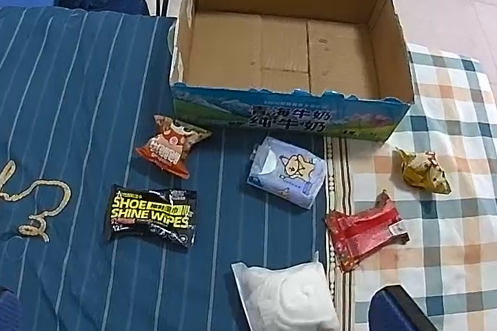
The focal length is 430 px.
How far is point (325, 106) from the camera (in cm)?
57.7
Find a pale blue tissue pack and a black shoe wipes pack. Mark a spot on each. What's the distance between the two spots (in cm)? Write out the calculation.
Pale blue tissue pack: at (287, 172), depth ≈ 59.8 cm
Black shoe wipes pack: at (151, 213), depth ≈ 58.7 cm
Offset in the image plane ≈ 20.0 cm
Depth offset = 59.8 - 58.7 = 1.1 cm
Straight-line distance = sqrt(offset in the image plane^2 + depth offset^2) = sqrt(20.0^2 + 1.1^2) = 20.0 cm
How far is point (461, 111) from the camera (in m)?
0.664
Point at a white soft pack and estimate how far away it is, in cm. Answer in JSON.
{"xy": [287, 303], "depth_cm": 48.8}
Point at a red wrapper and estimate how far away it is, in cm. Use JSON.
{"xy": [366, 230], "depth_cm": 54.8}
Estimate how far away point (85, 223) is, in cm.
60.0
